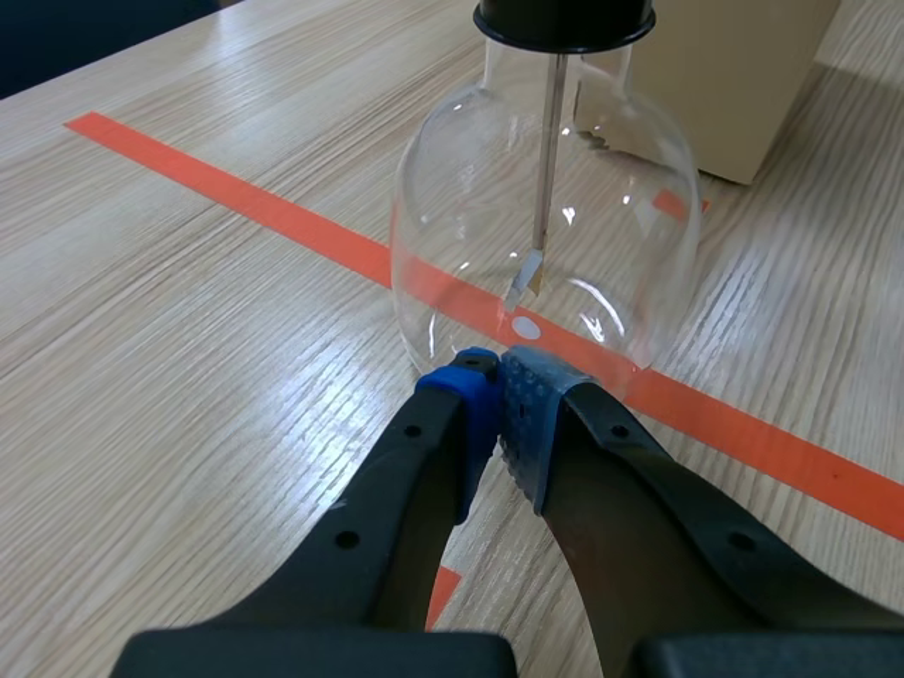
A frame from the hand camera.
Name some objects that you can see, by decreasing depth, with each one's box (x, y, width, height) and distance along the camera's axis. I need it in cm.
beige cardboard box: [575, 0, 265, 184]; 24.3 cm
clear glass globe: [391, 41, 310, 330]; 15.5 cm

